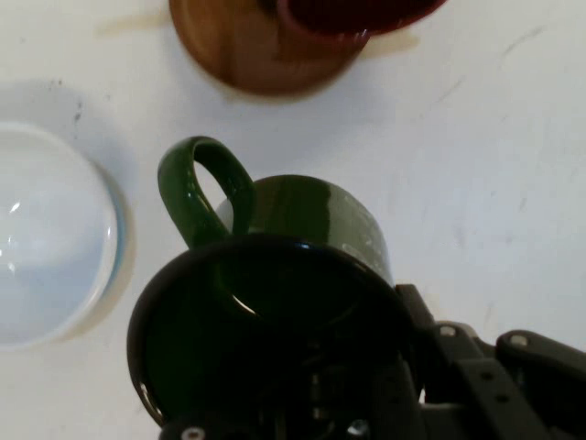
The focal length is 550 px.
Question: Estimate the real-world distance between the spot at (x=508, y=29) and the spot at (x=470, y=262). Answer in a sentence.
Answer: The real-world distance between the spot at (x=508, y=29) and the spot at (x=470, y=262) is approximately 6.2 inches.

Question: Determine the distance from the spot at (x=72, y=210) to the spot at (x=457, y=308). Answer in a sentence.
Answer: The vector from the spot at (x=72, y=210) to the spot at (x=457, y=308) has a length of 10.8 inches.

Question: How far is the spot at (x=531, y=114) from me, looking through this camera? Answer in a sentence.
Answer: The spot at (x=531, y=114) sits 14.4 inches from the camera.

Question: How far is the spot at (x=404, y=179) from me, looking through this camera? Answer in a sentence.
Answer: Looking through the camera, the spot at (x=404, y=179) is about 14.7 inches away.

